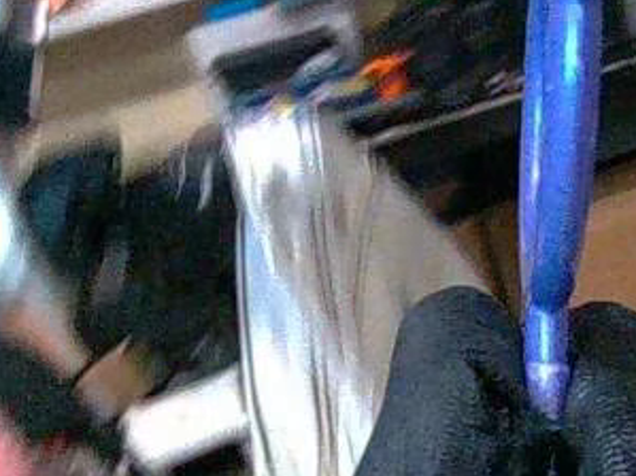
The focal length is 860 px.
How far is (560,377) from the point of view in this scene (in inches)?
3.00

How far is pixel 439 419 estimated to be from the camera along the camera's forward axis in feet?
0.23

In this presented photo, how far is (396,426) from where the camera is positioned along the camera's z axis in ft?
0.23

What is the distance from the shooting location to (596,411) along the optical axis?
0.07 meters

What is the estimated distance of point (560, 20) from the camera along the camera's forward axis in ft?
0.23
